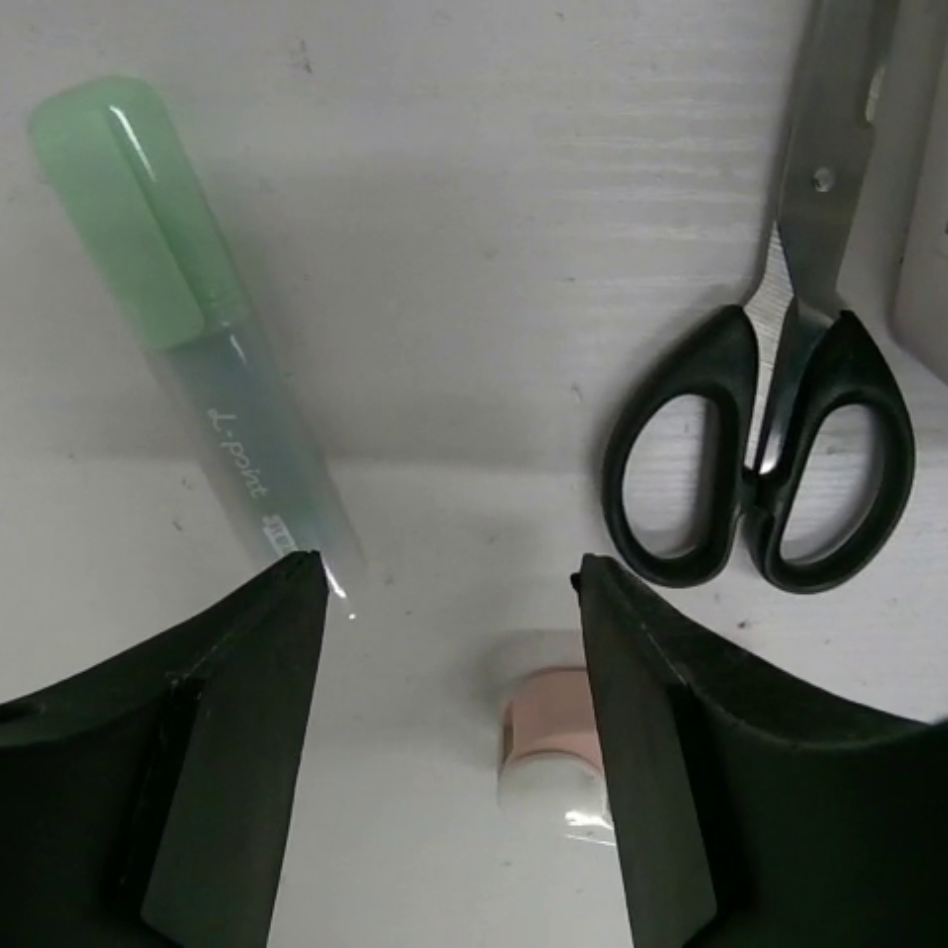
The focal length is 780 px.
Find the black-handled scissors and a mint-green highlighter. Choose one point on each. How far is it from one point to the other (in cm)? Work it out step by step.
Black-handled scissors: pixel (828, 366), depth ~ 15.0 cm
Mint-green highlighter: pixel (105, 139), depth ~ 13.0 cm
Difference in the image plane ~ 13.6 cm
Depth difference = 15.0 - 13.0 = 2.0 cm
Total distance = sqrt(difference in the image plane**2 + depth difference**2) = sqrt(13.6**2 + 2.0**2) = 13.7 cm
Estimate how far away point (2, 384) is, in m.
0.166
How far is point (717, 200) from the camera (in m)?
0.142
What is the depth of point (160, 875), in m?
0.074
